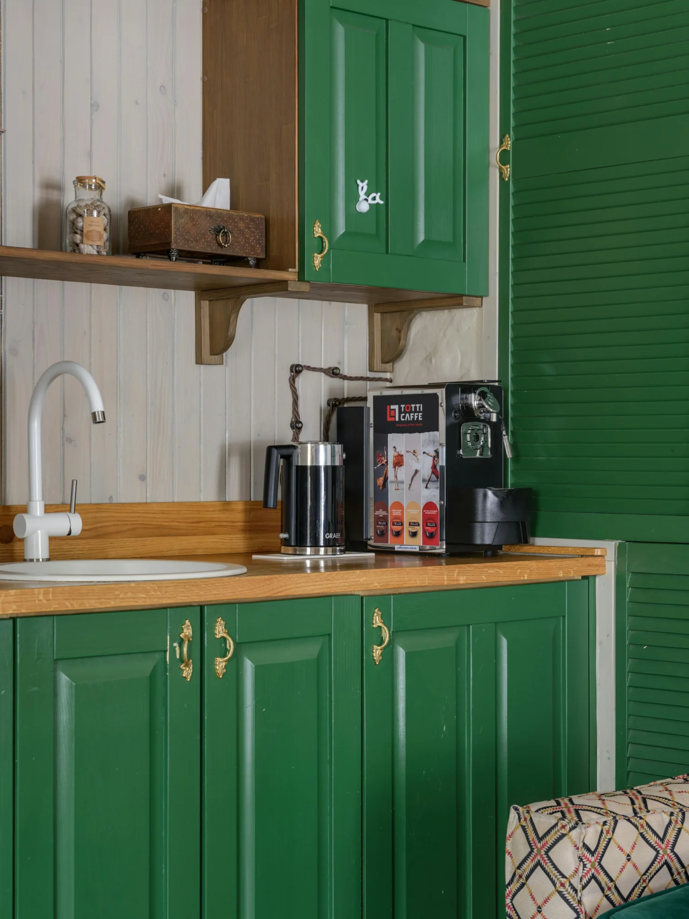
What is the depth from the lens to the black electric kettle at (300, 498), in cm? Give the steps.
Edges: (304, 442), (304, 554)
Actual size across the view ~ 23.0 cm
Size in pixels = 554 - 442 = 112 px
Focal length ~ 1290 px
Depth = focal length * actual size / size in pixels = 1290 * 23.0 / 112 = 264.9 cm
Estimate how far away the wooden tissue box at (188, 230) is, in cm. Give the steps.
Edges: (127, 228), (264, 239)
Actual size across the view ~ 26.7 cm
Size in pixels = sqrt((264 - 127)**2 + (239 - 228)**2) = 137 px
Depth = focal length * actual size / size in pixels = 1290 * 26.7 / 137 = 251.4 cm
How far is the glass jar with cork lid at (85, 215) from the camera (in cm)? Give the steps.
Edges: (88, 175), (88, 254)
Actual size across the view ~ 15.0 cm
Size in pixels = 254 - 175 = 79 px
Depth = focal length * actual size / size in pixels = 1290 * 15.0 / 79 = 244.9 cm
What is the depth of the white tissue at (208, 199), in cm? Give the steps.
Edges: (159, 195), (229, 194)
Actual size across the view ~ 14.4 cm
Size in pixels = sqrt((229 - 159)**2 + (195 - 194)**2) = 70 px
Depth = focal length * actual size / size in pixels = 1290 * 14.4 / 70 = 265.4 cm
